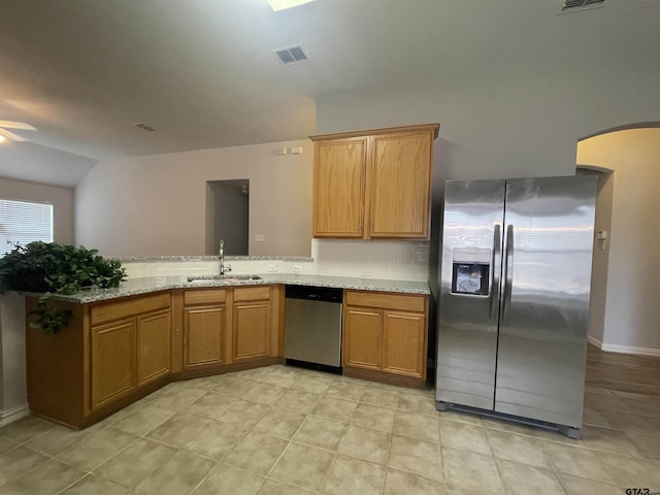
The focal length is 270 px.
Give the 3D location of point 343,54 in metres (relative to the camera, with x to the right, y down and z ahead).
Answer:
(0.12, -1.67, 2.32)

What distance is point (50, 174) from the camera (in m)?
5.54

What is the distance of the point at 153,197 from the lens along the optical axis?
17.5 ft

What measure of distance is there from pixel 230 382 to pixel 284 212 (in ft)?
9.11

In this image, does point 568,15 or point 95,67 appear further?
point 95,67

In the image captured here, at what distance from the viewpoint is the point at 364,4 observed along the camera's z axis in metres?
1.82

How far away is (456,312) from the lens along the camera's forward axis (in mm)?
2100

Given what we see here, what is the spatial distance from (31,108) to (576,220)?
6.02 metres

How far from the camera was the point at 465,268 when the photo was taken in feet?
6.88

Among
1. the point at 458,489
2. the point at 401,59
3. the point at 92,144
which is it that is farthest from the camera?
the point at 92,144

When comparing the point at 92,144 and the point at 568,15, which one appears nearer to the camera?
the point at 568,15

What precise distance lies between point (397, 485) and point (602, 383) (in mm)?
2566

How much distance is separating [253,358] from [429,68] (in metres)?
3.27

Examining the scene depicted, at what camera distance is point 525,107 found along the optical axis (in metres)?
2.57

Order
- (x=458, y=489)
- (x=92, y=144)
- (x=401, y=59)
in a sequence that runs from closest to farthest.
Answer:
(x=458, y=489) → (x=401, y=59) → (x=92, y=144)

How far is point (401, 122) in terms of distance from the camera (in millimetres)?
2885

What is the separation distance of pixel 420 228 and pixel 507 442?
5.58 feet

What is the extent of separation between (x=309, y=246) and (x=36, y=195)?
6063 millimetres

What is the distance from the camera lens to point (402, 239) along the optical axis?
8.65ft

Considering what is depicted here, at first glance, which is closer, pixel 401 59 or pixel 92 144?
pixel 401 59

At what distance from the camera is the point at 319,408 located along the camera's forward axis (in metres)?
2.10

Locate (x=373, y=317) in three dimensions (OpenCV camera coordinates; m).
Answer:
(0.41, 0.65, 2.52)

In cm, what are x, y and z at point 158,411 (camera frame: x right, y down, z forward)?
(-129, 124, 202)
